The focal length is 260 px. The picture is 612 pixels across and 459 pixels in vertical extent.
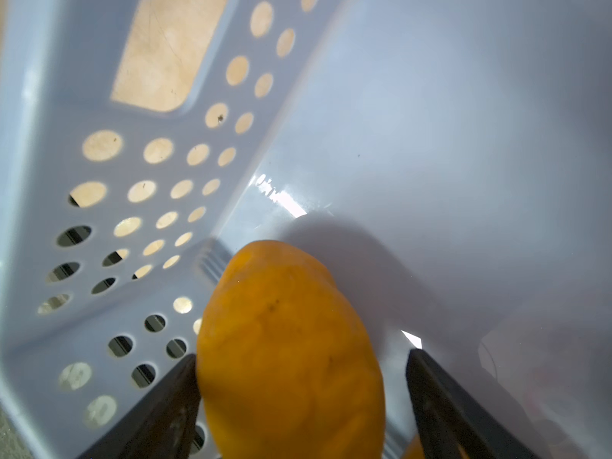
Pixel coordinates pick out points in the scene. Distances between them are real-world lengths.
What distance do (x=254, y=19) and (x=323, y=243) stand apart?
0.08 meters

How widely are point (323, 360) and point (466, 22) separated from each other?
0.374 feet

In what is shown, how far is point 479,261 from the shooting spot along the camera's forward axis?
97mm

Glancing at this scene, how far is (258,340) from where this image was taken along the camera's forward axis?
0.254ft

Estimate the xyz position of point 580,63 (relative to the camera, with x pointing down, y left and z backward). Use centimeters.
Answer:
(-4.8, -8.5, -7.8)

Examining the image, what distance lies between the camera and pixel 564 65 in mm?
80

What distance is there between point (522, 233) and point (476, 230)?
14 millimetres

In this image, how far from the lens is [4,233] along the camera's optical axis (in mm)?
64

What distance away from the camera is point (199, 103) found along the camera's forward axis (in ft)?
0.26

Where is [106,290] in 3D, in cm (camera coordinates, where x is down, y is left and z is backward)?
(2.3, 8.2, -10.7)

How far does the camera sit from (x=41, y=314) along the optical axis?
0.291 ft

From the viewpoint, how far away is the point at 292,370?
2.96 inches

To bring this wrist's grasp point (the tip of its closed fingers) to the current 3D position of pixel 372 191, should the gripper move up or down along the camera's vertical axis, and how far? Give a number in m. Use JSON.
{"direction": "up", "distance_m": 0.063}

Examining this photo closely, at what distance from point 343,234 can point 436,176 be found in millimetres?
43

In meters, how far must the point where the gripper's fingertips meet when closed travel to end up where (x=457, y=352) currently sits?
0.06

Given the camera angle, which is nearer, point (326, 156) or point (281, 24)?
point (281, 24)

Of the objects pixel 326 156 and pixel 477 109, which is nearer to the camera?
pixel 477 109

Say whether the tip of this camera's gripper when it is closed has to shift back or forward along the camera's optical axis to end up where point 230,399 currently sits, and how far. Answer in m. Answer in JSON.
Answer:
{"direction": "back", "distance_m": 0.021}

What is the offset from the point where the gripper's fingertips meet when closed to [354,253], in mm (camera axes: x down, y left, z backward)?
(-38, -21, -18)

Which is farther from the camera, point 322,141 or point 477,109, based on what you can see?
point 322,141

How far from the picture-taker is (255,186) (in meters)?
0.13

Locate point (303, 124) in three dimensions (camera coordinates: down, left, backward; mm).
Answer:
(-43, 1, -112)

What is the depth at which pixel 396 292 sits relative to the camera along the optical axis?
110 millimetres

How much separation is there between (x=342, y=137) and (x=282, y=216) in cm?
4.4

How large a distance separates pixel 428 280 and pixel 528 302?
0.106 feet
